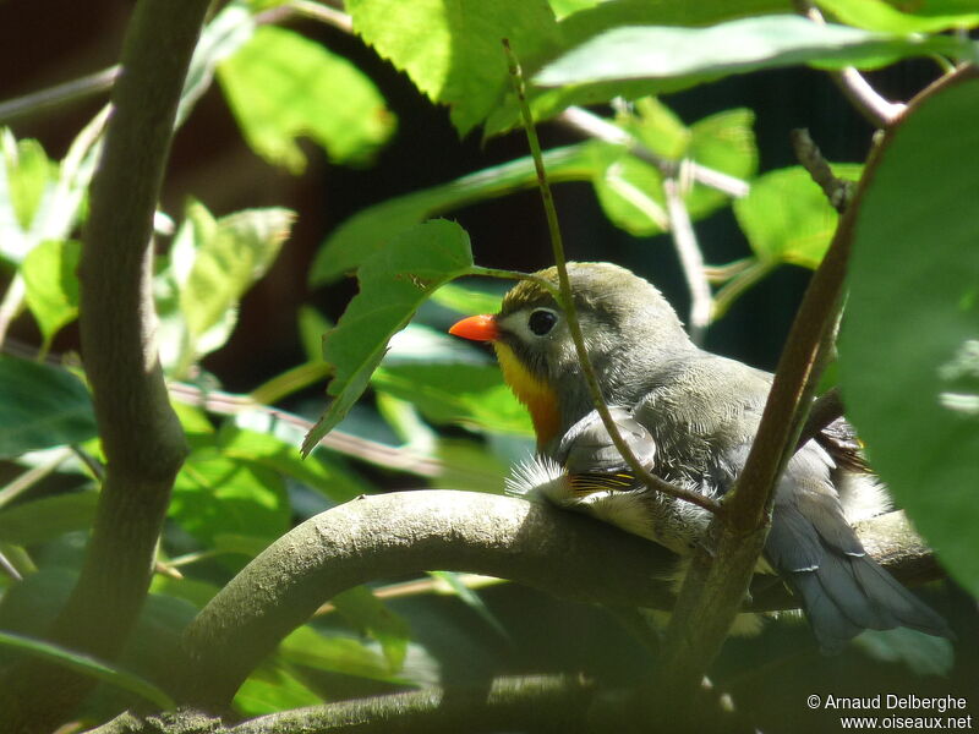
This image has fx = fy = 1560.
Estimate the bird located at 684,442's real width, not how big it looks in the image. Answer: 1.8 in
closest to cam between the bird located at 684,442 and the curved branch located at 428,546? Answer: the curved branch
